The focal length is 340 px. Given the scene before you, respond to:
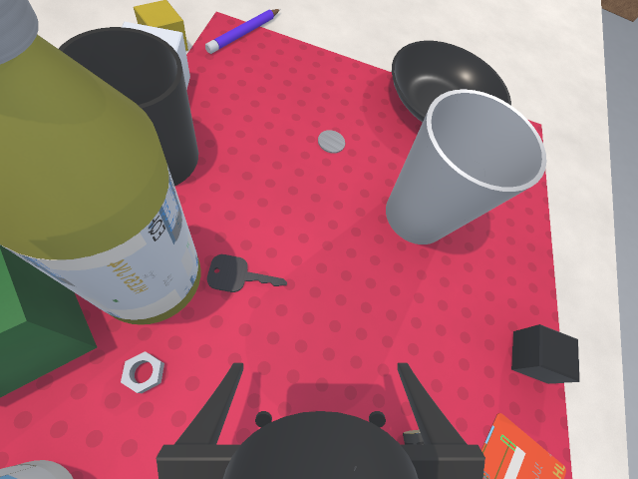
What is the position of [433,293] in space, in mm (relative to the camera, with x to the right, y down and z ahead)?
(88, 42, 263)

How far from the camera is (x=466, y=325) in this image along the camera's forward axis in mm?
257

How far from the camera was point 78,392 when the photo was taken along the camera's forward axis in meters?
0.194

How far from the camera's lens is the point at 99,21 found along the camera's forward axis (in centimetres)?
31.9

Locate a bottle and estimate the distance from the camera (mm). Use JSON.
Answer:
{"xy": [87, 182], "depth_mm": 101}

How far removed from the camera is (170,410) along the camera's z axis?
199 millimetres

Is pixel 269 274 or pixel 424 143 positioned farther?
pixel 269 274

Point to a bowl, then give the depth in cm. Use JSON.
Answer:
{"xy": [441, 75], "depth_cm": 37.1}

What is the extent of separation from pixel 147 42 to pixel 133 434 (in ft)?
0.772

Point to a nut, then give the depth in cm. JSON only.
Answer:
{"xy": [135, 364], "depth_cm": 19.9}

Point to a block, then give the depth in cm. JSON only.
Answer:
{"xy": [545, 354], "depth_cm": 22.7}

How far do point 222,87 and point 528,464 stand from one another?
0.374 meters

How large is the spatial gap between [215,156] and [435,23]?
335 mm

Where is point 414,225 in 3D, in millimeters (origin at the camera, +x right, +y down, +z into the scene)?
(71, -11, 254)

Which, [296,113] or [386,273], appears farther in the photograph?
[296,113]

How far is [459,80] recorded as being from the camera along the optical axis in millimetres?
371

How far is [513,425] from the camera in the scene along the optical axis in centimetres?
23.2

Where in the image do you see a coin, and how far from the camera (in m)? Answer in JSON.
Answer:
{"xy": [331, 141], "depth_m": 0.307}

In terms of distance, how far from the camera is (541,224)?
1.034 ft

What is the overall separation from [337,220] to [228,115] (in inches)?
5.30

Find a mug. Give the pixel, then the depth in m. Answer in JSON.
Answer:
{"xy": [144, 81], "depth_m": 0.245}

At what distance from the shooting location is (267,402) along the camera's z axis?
210 mm

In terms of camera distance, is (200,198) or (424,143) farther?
(200,198)
